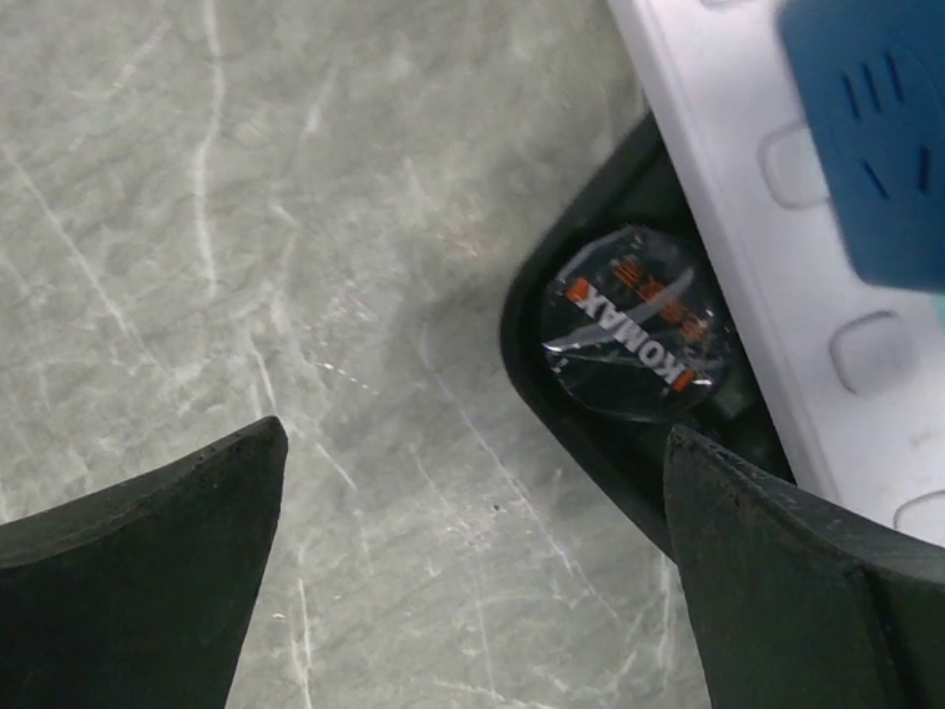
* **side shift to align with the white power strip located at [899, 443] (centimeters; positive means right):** 9.3
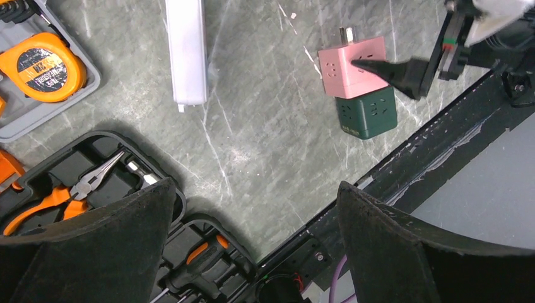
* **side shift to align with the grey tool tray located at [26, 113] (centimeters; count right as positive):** -23.6
